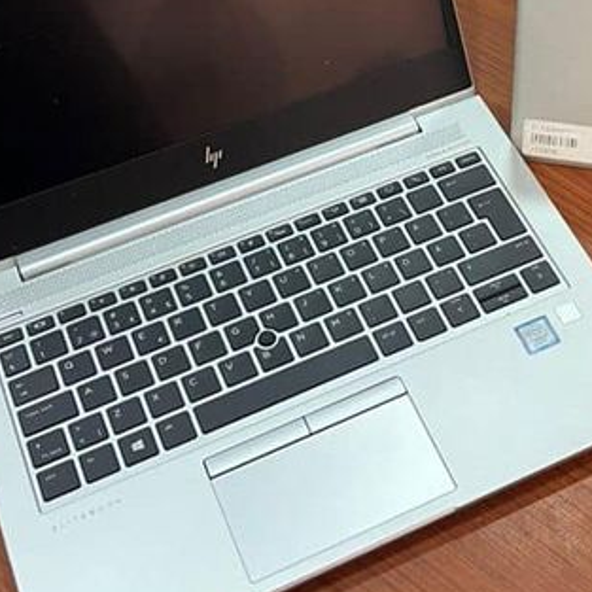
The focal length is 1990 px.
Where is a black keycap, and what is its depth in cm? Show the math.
Location: (286, 383)
Endpoints: (199, 420), (371, 347)
Size in the image = sqrt((371 - 199)^2 + (420 - 347)^2) = 187 px
Real size: about 9.9 cm
Distance = focal length * real size / size in the image = 1990 * 9.9 / 187 = 105.4 cm
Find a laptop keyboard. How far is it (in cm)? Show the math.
Location: (263, 320)
Endpoints: (19, 422), (519, 218)
Size in the image = sqrt((519 - 19)^2 + (422 - 218)^2) = 540 px
Real size: about 29.1 cm
Distance = focal length * real size / size in the image = 1990 * 29.1 / 540 = 107.2 cm
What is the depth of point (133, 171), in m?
1.105
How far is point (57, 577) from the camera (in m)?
0.983
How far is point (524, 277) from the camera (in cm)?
109.5
